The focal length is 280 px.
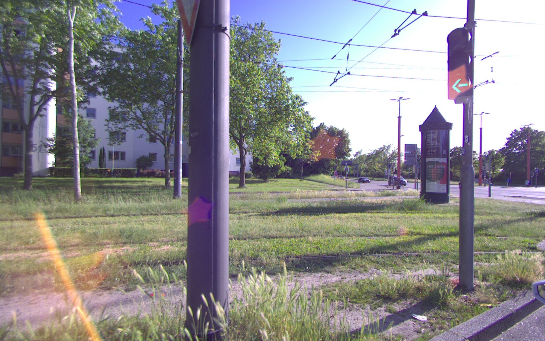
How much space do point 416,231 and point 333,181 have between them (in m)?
40.3

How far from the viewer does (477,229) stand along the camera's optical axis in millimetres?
8042

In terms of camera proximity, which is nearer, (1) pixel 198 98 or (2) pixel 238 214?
(1) pixel 198 98

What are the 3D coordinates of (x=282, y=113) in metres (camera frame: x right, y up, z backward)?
(0.72, 5.09, -25.13)

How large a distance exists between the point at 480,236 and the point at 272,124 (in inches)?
945

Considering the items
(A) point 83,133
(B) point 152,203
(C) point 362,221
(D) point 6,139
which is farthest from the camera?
(D) point 6,139

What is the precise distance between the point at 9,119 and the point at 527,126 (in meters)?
104

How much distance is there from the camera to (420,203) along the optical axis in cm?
1279

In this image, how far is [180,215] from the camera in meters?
8.85

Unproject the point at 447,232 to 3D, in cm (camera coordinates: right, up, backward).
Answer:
(464, -155, -752)

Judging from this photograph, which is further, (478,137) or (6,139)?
(478,137)

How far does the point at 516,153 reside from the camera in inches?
2895

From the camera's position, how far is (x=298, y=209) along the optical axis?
11.1m

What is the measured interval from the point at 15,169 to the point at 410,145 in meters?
53.2

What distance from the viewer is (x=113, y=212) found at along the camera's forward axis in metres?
9.01

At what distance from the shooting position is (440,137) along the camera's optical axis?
51.5 feet

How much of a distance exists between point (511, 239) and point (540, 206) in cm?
1202

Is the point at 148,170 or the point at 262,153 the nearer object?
the point at 262,153

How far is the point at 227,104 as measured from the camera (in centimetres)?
229

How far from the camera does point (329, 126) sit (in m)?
64.2

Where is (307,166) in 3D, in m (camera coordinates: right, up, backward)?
(7.10, 1.33, -60.55)

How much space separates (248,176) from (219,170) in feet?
139

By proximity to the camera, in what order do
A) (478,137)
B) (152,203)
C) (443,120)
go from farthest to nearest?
(478,137) → (443,120) → (152,203)
